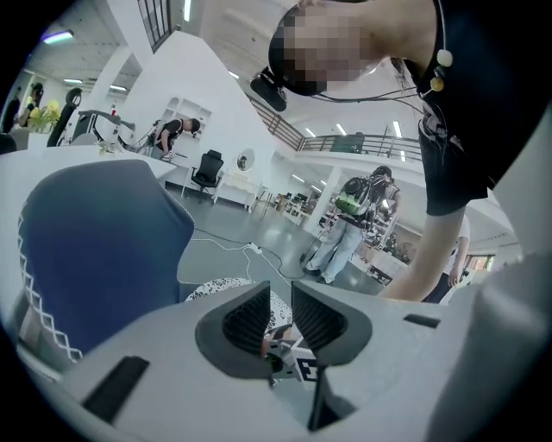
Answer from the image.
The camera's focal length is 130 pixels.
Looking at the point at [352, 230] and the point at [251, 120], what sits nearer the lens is the point at [352, 230].
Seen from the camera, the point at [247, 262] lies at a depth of 1.21 metres.
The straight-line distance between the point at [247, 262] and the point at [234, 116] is 2.71 metres.
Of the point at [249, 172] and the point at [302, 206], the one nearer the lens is the point at [249, 172].
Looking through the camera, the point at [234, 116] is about 2.10 metres away.
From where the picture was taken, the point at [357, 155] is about 2.70 metres away.
